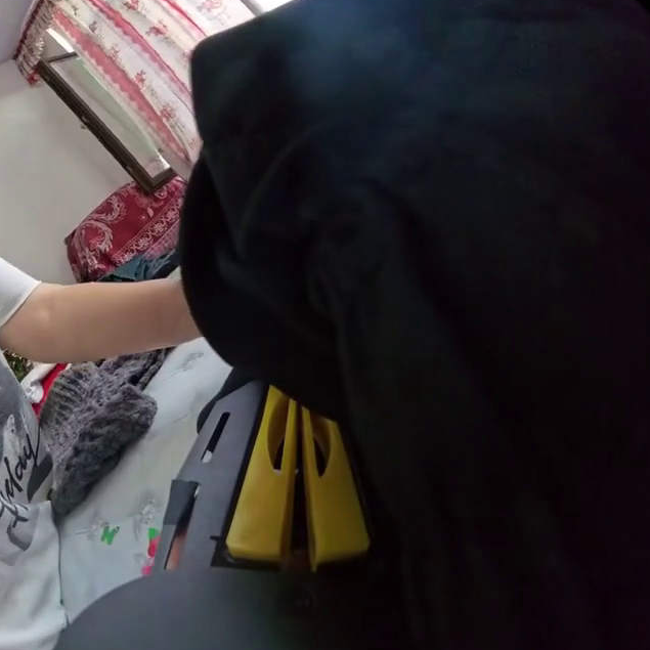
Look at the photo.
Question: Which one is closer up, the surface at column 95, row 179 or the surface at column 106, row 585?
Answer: the surface at column 106, row 585

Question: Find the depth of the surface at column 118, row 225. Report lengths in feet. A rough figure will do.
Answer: 5 ft

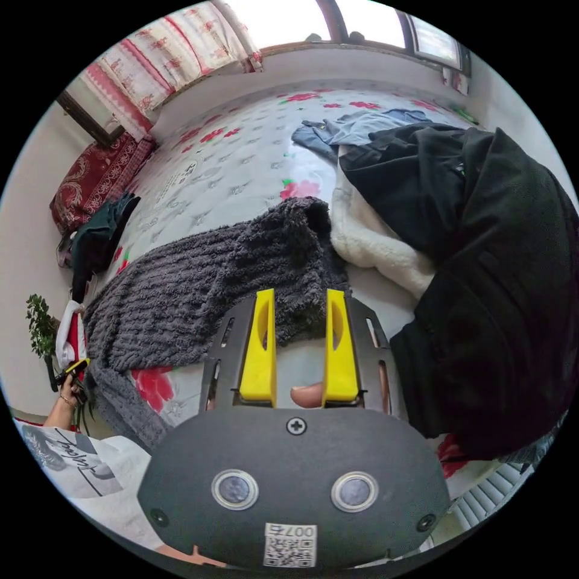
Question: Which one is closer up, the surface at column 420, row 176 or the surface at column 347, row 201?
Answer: the surface at column 420, row 176

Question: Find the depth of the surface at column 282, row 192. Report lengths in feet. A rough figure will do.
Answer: 1 ft

